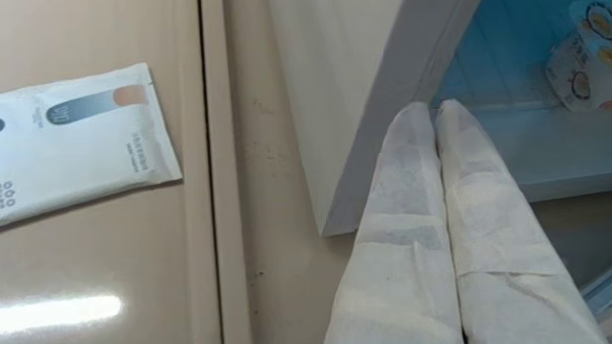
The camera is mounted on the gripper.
So which is further, the white packet seen at (61,142) or pixel (100,1)?
=> pixel (100,1)
Camera distance of the cup seen at (598,61)? Say it as you would aloud.
=> three hundred sixty-one millimetres
From where this photo was taken, how far away is pixel (60,229)? Say it as you would aloud.
=> three hundred eighty-seven millimetres
